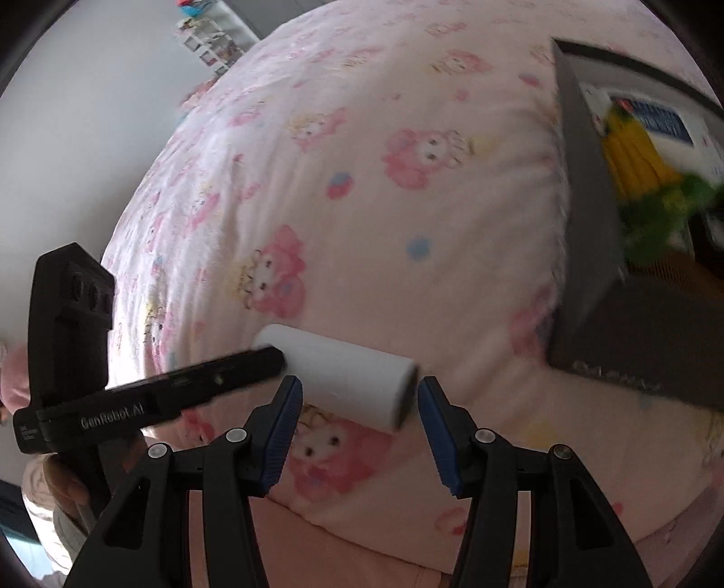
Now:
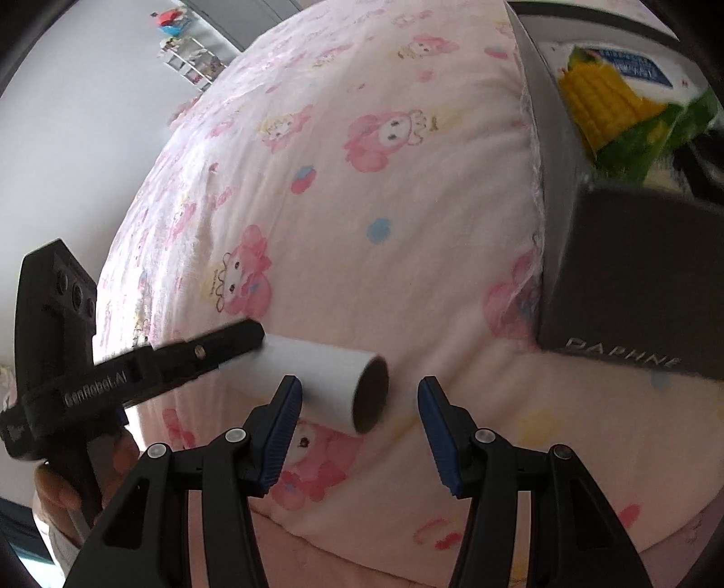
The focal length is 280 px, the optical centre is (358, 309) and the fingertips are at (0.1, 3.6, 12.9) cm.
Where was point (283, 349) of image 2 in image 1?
[318, 350]
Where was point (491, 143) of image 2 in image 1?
[523, 176]
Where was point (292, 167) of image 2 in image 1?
[327, 171]
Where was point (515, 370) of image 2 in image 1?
[529, 384]
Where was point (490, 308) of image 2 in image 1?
[514, 331]
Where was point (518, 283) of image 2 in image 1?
[538, 311]
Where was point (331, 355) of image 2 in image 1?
[365, 359]
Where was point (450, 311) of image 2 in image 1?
[478, 330]
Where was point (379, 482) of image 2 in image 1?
[406, 476]
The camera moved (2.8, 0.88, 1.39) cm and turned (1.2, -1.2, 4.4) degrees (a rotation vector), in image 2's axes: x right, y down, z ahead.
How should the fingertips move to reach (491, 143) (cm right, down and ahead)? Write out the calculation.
Match in image 1: (523, 176)
Lens distortion: too large to triangulate
Depth by eye: about 15.6 cm
Right of the camera: about 9.5 cm
Down from the camera: about -11.8 cm
From the fingertips = (right, down, depth) - fingertips = (9.5, -11.8, 15.6) - (0.1, 3.6, 12.9) = (9.4, -15.4, 2.7) cm
Between the fingers? no
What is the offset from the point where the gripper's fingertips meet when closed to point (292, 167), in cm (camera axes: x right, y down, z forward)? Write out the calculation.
Match in image 1: (327, 171)
Lens distortion: too large to triangulate
Depth by eye: about 23.9 cm
Right of the camera: about -6.3 cm
Down from the camera: about -13.7 cm
From the fingertips = (right, down, depth) - fingertips = (-6.3, -13.7, 23.9) - (0.1, 3.6, 12.9) = (-6.4, -17.3, 11.0) cm
Between the fingers? no
